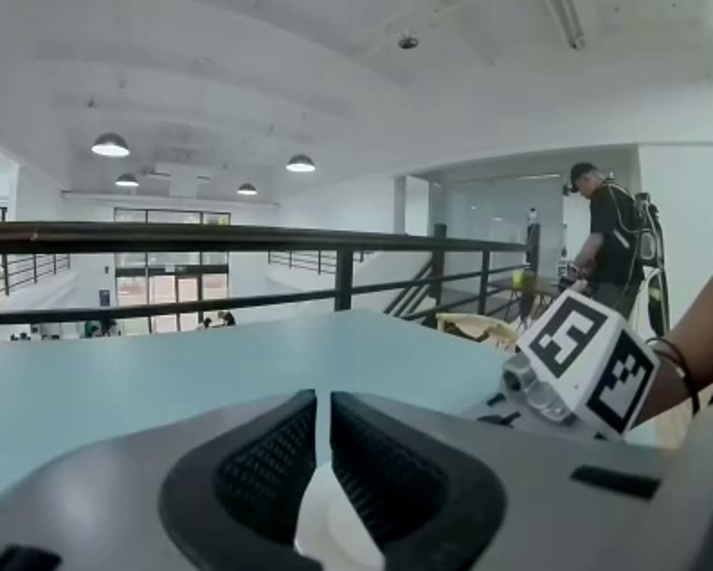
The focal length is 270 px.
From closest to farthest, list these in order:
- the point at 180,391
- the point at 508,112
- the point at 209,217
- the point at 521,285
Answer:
the point at 180,391 < the point at 521,285 < the point at 508,112 < the point at 209,217

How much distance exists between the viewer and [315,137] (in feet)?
18.96

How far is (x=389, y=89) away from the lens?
4.06 meters

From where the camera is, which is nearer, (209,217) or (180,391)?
(180,391)

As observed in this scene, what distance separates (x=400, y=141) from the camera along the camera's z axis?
4338 mm

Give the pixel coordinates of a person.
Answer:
(605,222)

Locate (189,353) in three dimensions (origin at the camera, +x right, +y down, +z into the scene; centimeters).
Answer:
(-33.0, 14.5, 48.6)

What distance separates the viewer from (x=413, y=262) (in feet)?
12.82

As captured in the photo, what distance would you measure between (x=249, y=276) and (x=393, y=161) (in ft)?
14.07

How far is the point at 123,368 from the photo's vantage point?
1.244ft

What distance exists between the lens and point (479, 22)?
2.28 meters

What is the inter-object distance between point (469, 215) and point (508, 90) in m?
2.52

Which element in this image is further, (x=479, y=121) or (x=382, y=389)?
(x=479, y=121)

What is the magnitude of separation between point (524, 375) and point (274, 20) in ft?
13.11

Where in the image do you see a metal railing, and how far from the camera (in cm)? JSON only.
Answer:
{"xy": [110, 240], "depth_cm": 51.4}

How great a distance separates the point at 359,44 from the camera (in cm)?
289.6

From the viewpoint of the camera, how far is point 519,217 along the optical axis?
4.53 metres

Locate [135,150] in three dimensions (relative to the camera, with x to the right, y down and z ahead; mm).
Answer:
(-5006, -3023, 4565)

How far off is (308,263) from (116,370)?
5895 millimetres
